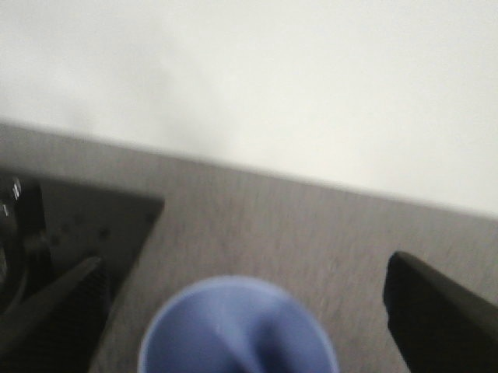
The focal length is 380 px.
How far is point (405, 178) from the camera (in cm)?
50.7
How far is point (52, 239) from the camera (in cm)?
33.9
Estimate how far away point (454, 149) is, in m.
0.483
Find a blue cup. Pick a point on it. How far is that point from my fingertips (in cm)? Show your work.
Where the fingertips would meet: at (254, 281), depth ≈ 11.7 cm
Blue cup: at (229, 324), depth ≈ 21.0 cm
Ahead = object depth - fingertip depth = 21.0 - 11.7 = 9.3 cm
Right of the fingertips ≈ -1.3 cm
Down from the fingertips ≈ 4.8 cm
Total distance = √(ahead² + right² + down²) = √(9.3² + (-1.3)² + 4.8²) = 10.5 cm
